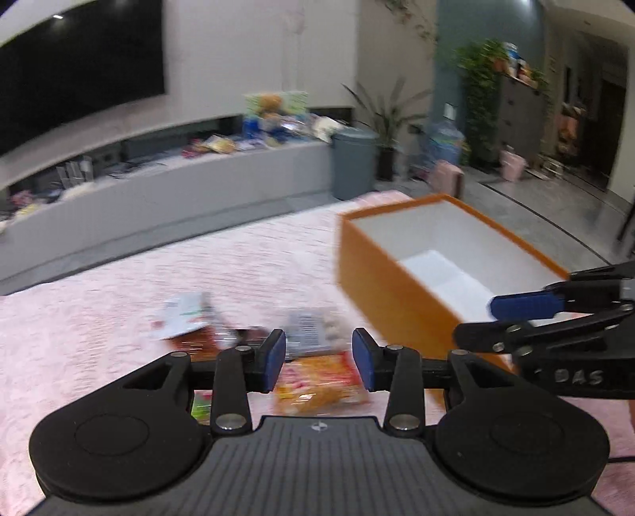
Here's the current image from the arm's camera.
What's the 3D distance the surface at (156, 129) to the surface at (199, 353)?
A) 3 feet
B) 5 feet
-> B)
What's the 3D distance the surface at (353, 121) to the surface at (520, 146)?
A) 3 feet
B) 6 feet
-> B)
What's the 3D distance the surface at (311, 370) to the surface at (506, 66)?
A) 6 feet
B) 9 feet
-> B)
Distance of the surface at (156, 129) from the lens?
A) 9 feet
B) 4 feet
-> B)
